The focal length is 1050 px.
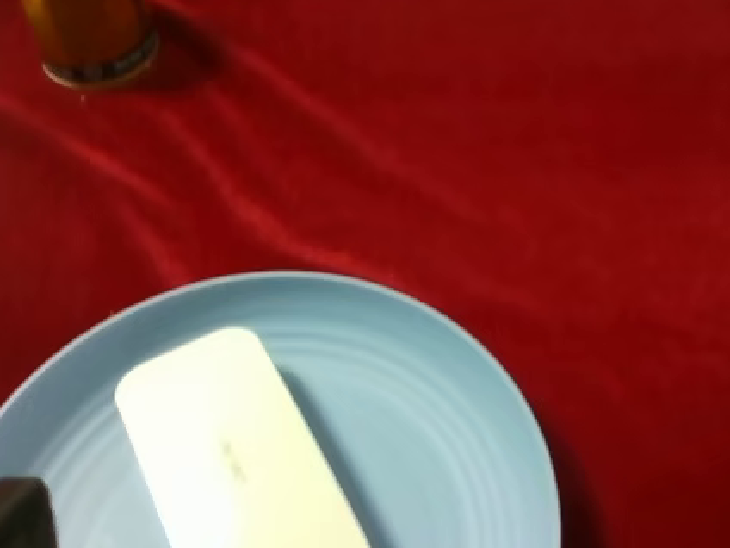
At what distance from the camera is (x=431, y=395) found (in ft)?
1.381

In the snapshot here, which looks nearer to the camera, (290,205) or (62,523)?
(62,523)

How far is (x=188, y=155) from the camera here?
53.2 cm

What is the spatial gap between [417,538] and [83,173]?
25.9cm

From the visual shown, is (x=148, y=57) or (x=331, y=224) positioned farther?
(x=148, y=57)

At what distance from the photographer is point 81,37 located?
1.794 feet

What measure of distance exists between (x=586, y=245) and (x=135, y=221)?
0.213m

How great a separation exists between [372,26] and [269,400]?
257 mm

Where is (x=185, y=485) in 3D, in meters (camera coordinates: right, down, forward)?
(-0.066, 0.077, 0.389)

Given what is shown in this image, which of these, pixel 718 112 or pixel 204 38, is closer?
pixel 718 112

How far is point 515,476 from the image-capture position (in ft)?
1.269

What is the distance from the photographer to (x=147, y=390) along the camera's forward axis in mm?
418

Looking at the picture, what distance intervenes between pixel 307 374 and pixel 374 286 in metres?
0.046

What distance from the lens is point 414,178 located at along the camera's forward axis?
50.9cm

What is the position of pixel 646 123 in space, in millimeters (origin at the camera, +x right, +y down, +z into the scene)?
(140, -75, 517)

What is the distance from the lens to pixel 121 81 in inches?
22.42

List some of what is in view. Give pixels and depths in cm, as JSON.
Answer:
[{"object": "plate", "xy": [472, 429], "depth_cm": 40.6}, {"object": "bar", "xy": [243, 488], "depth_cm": 38.6}]

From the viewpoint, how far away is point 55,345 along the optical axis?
0.467 metres
